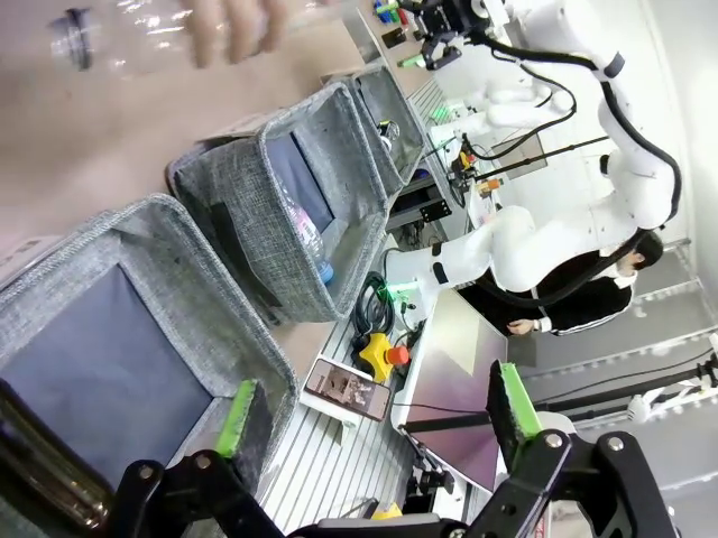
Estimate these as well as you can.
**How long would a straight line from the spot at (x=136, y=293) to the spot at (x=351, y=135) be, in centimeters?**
39.6 cm

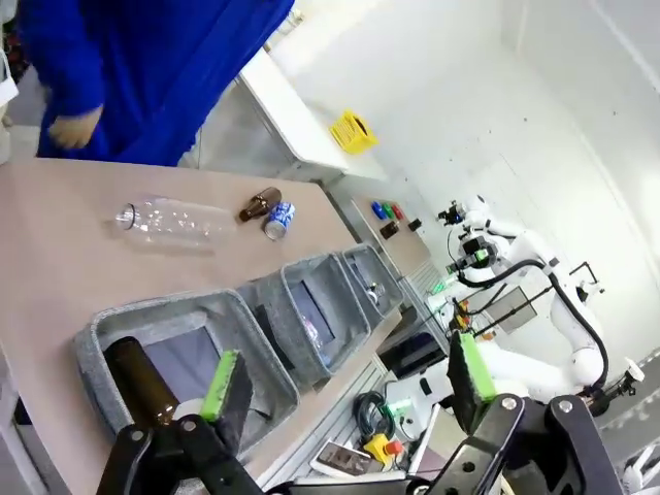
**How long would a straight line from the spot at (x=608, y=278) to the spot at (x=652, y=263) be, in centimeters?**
50.0 cm

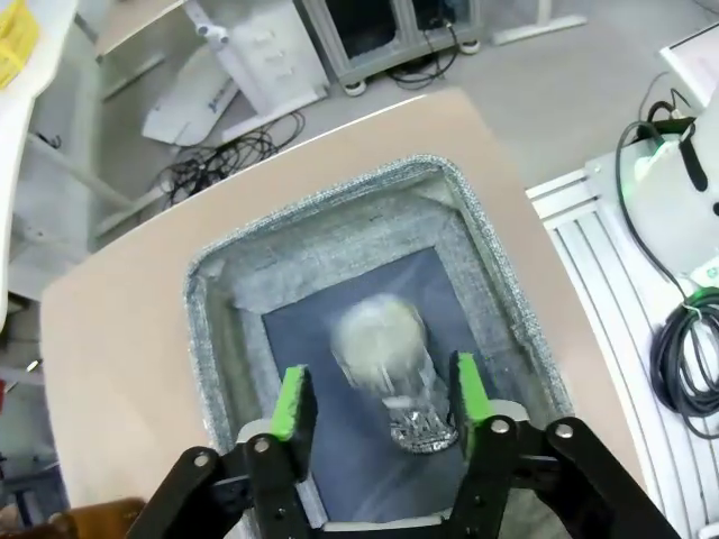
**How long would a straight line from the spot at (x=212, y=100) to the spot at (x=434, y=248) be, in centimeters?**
151.9 cm

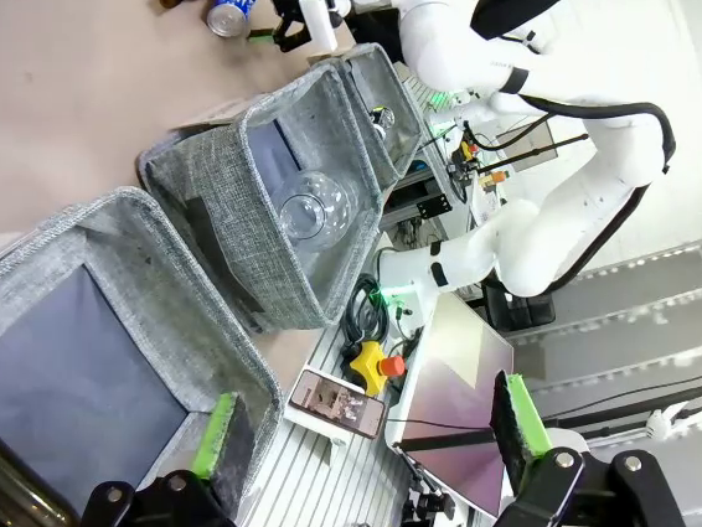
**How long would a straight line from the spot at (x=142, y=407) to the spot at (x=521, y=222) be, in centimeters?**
78.5 cm

